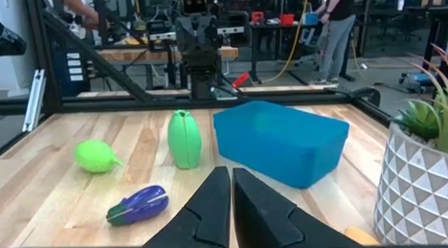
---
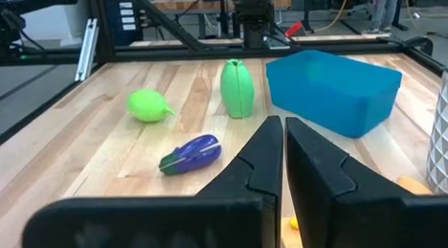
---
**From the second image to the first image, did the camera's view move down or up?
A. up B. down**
A.

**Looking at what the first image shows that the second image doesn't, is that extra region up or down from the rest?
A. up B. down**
A.

